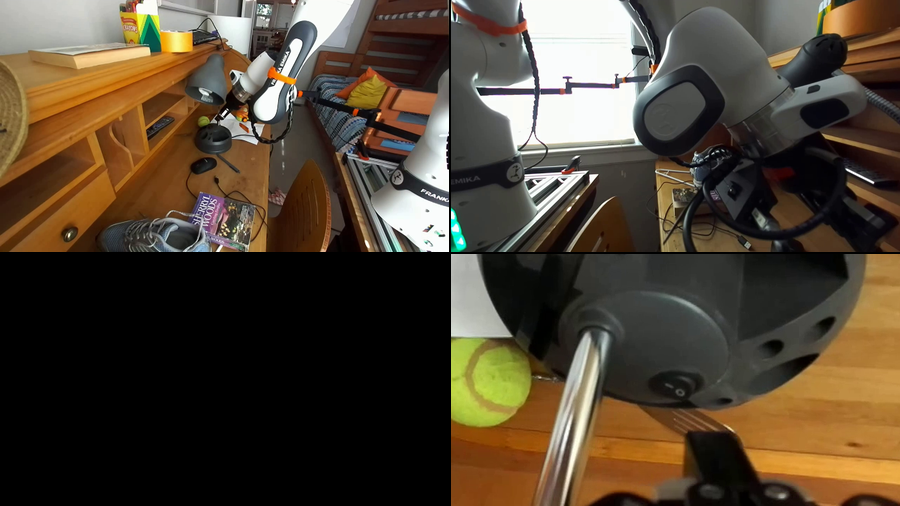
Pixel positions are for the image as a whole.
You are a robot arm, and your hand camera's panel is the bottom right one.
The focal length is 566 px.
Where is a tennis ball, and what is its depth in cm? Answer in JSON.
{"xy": [480, 380], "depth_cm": 33.0}
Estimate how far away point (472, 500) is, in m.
0.493
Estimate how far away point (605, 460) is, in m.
0.443
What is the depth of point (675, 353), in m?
0.215
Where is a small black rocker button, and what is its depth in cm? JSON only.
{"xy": [676, 385], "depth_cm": 22.8}
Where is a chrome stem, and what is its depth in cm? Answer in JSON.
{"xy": [570, 436], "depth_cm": 18.4}
